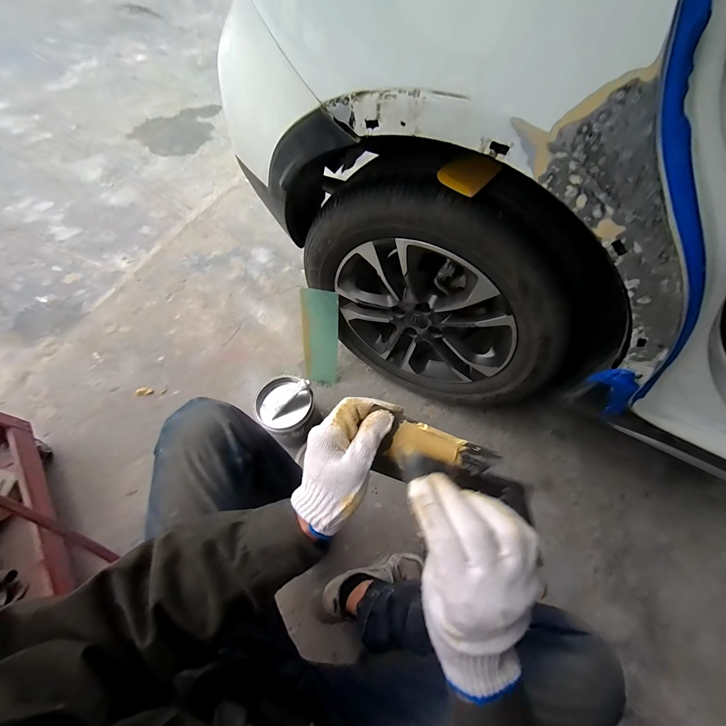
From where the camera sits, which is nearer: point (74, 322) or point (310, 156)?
point (310, 156)

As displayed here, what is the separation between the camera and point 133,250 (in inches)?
47.81

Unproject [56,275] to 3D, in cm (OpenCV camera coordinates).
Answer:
(-112.4, -32.1, 115.3)

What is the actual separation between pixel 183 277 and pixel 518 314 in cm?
115.4

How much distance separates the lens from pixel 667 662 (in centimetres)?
66.5

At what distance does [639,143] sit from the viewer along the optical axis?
289 millimetres

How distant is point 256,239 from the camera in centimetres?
127.4

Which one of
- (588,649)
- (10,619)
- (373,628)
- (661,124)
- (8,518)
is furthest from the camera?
(8,518)

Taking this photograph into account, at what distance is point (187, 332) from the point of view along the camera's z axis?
107.3 cm

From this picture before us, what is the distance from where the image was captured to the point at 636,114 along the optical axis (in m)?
0.275

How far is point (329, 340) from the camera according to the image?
0.890m

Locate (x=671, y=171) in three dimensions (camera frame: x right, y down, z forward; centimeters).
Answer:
(29.7, -18.4, 30.2)

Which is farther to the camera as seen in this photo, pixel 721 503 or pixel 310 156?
pixel 721 503

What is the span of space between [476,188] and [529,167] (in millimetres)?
120

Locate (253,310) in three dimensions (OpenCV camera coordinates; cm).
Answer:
(-39.0, -18.7, 111.7)

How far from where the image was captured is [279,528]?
0.288 m

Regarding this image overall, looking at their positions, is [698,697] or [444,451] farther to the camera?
[698,697]

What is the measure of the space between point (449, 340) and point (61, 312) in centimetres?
130.6

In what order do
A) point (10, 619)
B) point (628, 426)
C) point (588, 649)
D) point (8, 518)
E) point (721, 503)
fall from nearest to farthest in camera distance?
point (10, 619)
point (588, 649)
point (628, 426)
point (8, 518)
point (721, 503)

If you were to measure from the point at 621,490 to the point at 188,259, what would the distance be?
1.600 meters

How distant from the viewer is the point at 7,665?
0.219 metres

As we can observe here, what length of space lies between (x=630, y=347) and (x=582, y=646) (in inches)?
15.82

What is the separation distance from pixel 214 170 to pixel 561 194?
68.40 inches
